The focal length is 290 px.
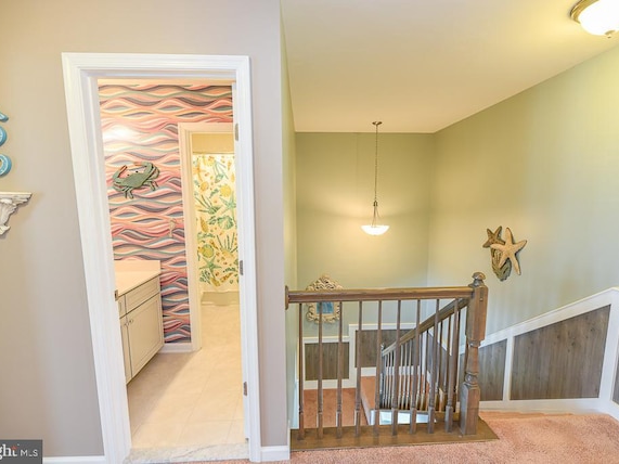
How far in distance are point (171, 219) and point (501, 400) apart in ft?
11.6

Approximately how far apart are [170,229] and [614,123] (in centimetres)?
343

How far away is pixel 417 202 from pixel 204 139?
335 centimetres

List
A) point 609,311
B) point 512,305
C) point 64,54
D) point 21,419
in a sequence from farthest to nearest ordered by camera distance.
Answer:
point 512,305 → point 609,311 → point 21,419 → point 64,54

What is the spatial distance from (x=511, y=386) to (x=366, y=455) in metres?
1.88

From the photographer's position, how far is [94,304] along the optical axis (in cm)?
149

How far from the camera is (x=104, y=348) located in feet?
5.02

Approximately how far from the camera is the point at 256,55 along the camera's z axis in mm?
1366

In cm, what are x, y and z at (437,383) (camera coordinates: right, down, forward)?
(87, 102, 196)

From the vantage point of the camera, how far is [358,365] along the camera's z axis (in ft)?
5.94

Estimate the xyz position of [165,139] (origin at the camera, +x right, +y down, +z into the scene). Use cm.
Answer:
(-129, -83, 264)

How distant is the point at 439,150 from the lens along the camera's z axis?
4.27 m

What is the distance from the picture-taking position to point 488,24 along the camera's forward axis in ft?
4.97

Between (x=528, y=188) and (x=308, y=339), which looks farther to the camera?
(x=308, y=339)

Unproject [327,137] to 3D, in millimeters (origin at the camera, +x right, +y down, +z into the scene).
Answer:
(281, -1413, 4335)

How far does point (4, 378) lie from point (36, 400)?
0.62ft

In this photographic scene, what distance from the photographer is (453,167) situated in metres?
3.86

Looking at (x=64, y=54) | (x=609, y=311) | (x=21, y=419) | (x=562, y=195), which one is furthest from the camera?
(x=562, y=195)

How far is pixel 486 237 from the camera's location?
10.3 feet

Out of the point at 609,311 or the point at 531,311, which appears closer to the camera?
the point at 609,311

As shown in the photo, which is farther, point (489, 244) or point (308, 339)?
point (308, 339)

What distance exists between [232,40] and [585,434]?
9.63ft

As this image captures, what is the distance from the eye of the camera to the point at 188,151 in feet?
8.80
